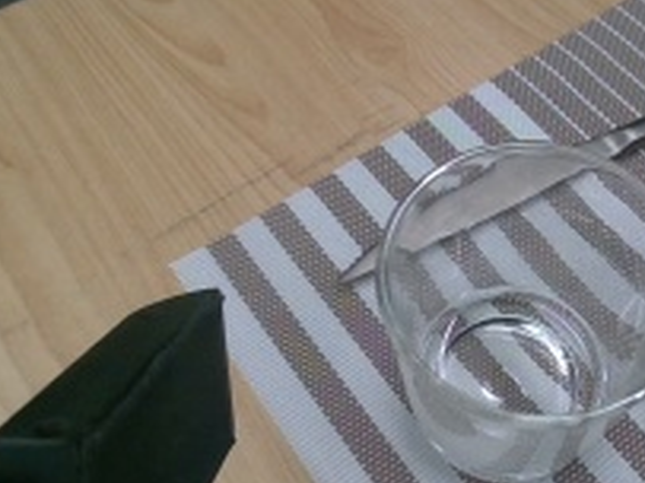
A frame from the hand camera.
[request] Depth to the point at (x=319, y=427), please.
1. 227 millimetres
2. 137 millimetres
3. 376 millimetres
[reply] 1
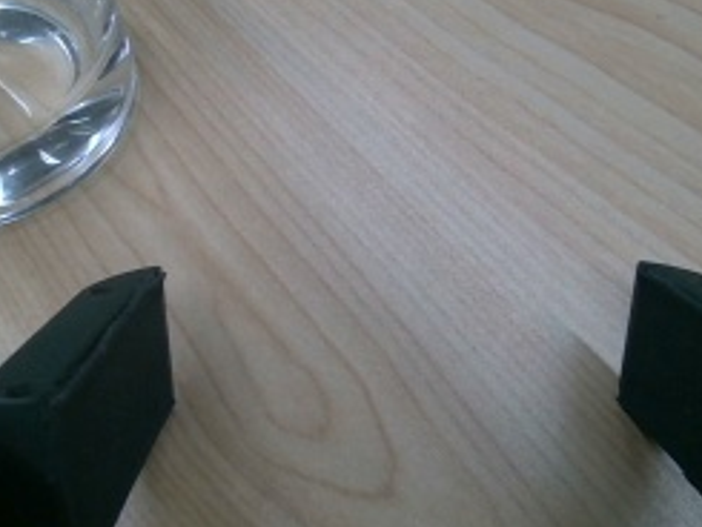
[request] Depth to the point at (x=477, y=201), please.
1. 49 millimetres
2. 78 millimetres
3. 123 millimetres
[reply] 3
